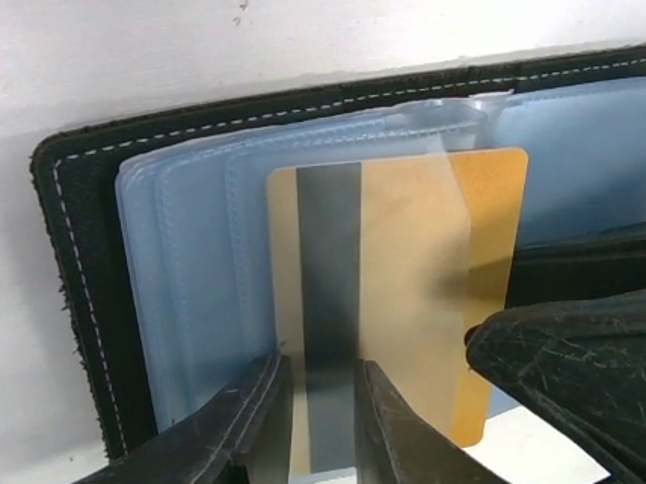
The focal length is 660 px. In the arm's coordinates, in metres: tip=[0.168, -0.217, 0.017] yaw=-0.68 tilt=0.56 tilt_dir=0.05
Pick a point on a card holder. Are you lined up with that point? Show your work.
Card holder: pixel (154, 225)
Spot straight below the gripper: (316, 365)
Error right in the picture ≈ -0.031 m
Error up in the picture ≈ 0.042 m
Picture right, in the arm's axes = (cos(yaw), sin(yaw)) = (cos(-0.68), sin(-0.68)) = (0.778, -0.629)
Picture up, in the arm's axes = (-sin(yaw), cos(yaw)) = (0.629, 0.778)
Move = error right · picture right + error up · picture up = -0.031 · (0.778, -0.629) + 0.042 · (0.629, 0.778) = (0.002, 0.052) m
Goal = tip + move = (0.168, -0.217) + (0.002, 0.052) = (0.170, -0.165) m
Length of the move = √(0.002² + 0.052²) = 0.052 m
Lined up (within 0.02 m)? 0.052 ≥ 0.02, so no
